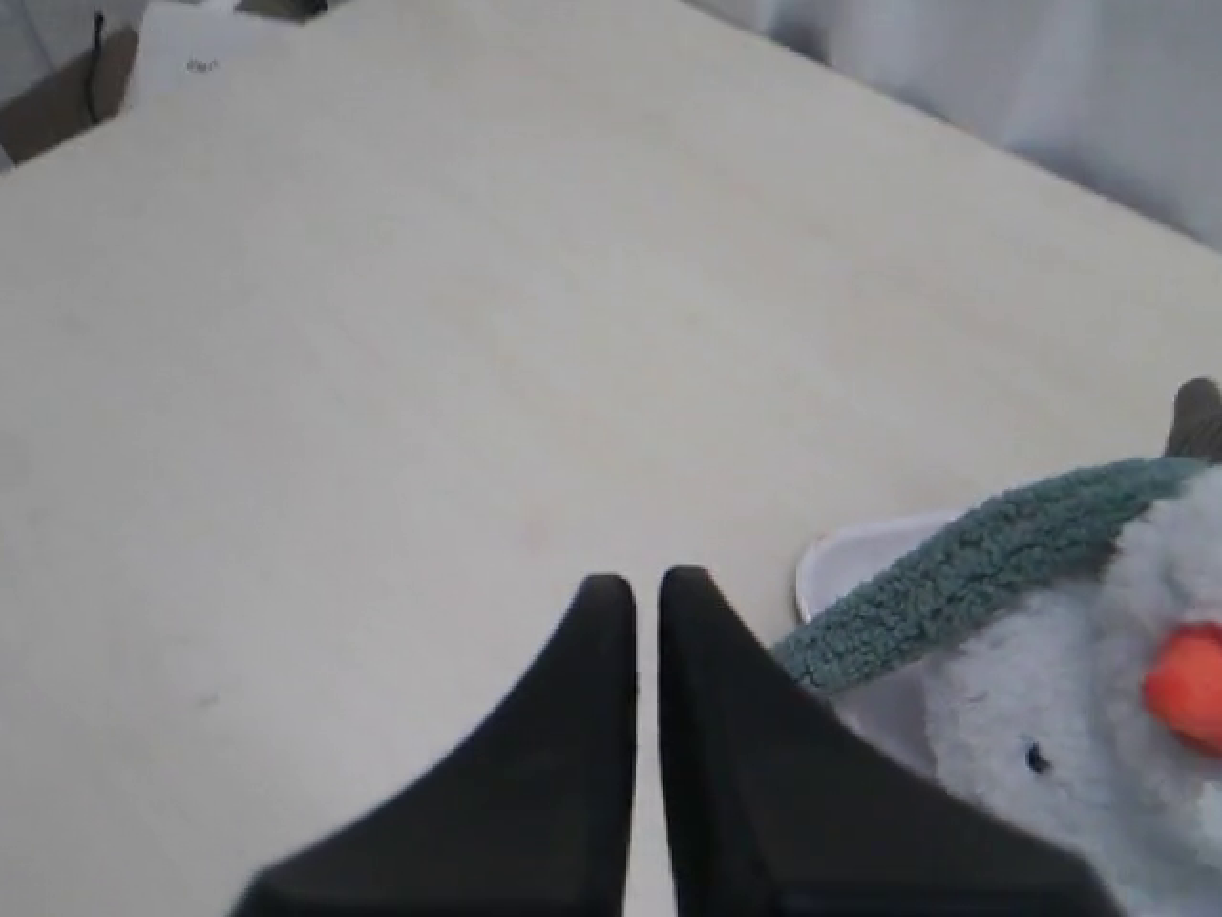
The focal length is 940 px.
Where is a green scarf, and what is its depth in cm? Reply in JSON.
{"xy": [974, 568], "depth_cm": 30.4}
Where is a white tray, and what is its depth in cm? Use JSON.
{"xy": [850, 556], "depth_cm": 41.3}
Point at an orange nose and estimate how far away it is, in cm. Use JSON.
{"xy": [1188, 690], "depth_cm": 20.9}
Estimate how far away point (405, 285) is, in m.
0.51
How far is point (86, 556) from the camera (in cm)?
41.0
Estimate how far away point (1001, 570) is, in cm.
29.8
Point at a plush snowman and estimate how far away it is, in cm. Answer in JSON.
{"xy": [1060, 755], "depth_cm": 26.7}
